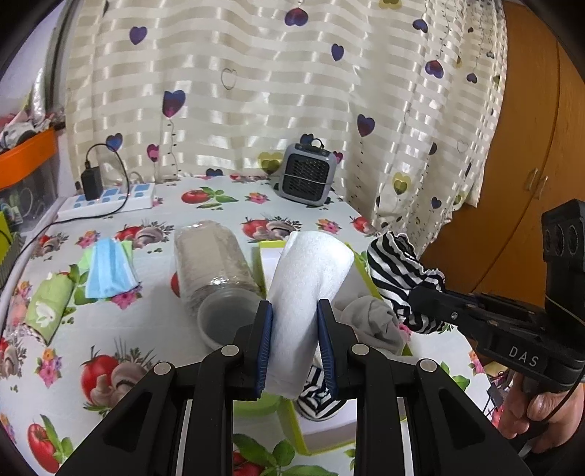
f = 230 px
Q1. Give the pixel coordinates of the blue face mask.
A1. (109,273)

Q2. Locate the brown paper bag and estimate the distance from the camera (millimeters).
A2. can't see any brown paper bag

